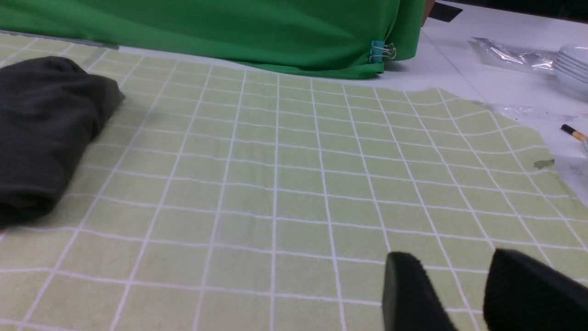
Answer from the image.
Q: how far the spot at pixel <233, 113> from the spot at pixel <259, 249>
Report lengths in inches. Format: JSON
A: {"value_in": 8.6}
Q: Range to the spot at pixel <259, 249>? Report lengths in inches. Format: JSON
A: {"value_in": 12.4}
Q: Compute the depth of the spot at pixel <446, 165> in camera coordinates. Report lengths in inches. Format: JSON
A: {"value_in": 17.8}
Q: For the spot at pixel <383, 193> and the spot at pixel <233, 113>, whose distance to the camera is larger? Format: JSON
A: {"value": "spot at pixel <233, 113>"}
